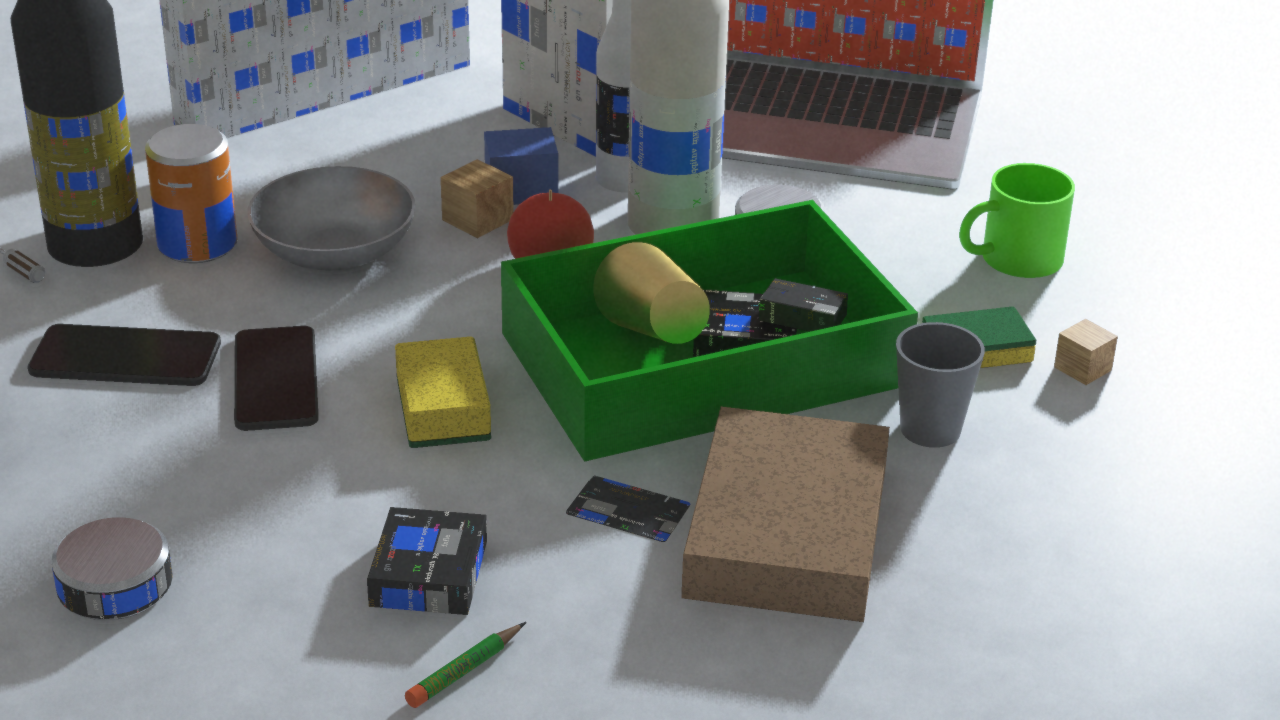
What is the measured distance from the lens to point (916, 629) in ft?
5.22

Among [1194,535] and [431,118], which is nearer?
[1194,535]

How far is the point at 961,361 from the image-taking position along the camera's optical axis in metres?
1.78

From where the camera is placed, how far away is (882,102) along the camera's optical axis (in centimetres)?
224.7

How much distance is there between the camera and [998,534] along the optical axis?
66.26 inches

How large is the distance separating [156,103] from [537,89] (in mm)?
403

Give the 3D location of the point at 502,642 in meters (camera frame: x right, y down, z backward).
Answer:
(-0.099, 0.204, -1.555)

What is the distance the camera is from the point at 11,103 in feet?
7.34

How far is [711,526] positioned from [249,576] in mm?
351

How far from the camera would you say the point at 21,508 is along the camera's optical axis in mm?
1687

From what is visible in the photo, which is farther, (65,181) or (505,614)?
(65,181)

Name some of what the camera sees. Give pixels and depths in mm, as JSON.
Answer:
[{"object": "card", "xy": [628, 508], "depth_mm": 1700}]

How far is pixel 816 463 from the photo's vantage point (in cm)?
168.2

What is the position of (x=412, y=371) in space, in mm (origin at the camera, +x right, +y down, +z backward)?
(-189, 10, -1788)

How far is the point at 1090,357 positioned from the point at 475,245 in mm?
580

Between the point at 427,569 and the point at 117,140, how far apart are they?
1.901ft

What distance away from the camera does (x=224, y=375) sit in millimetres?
1841

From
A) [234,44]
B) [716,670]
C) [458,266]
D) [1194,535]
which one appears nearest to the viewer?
[716,670]
